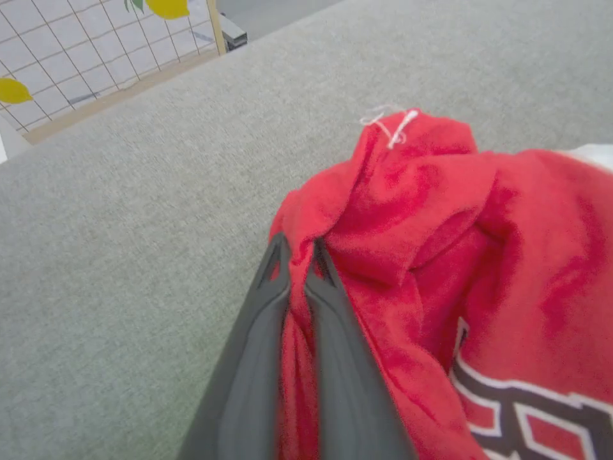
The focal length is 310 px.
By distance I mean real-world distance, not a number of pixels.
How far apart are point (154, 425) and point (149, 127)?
5.68 inches

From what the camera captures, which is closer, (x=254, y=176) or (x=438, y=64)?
(x=254, y=176)

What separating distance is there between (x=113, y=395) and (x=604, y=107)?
0.293m

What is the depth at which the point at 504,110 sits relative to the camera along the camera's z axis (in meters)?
0.181

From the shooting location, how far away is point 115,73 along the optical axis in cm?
60.0

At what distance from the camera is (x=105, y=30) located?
531 millimetres

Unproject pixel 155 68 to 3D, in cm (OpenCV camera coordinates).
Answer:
(-33.1, -35.7, 64.3)

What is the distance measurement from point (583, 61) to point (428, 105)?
0.129 m

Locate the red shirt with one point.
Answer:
[516,255]

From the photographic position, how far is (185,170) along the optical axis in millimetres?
151

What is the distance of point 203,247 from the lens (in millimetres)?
133

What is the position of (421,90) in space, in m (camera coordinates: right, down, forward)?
(0.068, -0.084, 0.186)

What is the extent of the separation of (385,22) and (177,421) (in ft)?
0.885

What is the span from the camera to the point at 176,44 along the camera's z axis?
0.630 metres

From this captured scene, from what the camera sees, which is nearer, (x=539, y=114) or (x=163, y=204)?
(x=163, y=204)

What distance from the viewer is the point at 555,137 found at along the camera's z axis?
6.82 inches

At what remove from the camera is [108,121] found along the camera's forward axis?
16.8 cm

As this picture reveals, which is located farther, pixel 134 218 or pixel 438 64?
pixel 438 64
